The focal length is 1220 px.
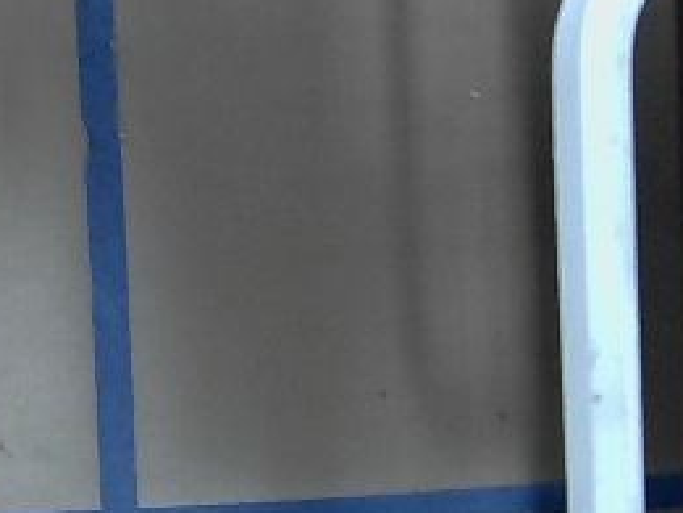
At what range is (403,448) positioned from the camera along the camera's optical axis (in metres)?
0.34

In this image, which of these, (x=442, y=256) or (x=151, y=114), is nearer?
(x=151, y=114)

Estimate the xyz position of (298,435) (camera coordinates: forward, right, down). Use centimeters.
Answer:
(33.6, -1.2, 4.9)

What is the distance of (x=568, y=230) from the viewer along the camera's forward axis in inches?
7.21

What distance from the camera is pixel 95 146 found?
12.42 inches

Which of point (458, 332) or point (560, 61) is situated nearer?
point (560, 61)

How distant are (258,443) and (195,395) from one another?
2.2cm

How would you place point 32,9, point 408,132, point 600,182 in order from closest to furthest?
1. point 600,182
2. point 32,9
3. point 408,132

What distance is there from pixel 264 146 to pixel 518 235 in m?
0.07

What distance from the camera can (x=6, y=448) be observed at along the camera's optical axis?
1.051 feet

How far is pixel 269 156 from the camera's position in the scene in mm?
326

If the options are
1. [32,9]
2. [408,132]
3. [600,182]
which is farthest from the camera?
[408,132]

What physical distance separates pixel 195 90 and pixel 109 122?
2.4cm

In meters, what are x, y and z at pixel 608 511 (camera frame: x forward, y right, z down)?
(0.186, 0.038, 0.037)

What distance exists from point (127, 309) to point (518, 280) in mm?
107

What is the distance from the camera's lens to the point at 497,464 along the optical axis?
34.9 cm

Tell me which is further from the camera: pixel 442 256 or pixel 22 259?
pixel 442 256

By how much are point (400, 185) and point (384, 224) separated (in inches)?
0.45

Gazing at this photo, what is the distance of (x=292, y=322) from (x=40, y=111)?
8.8cm

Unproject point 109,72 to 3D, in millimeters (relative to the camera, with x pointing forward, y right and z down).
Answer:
(314, -61, -48)

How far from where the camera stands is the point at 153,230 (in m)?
0.32

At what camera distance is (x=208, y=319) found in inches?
12.89

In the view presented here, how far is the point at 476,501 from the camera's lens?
348 millimetres
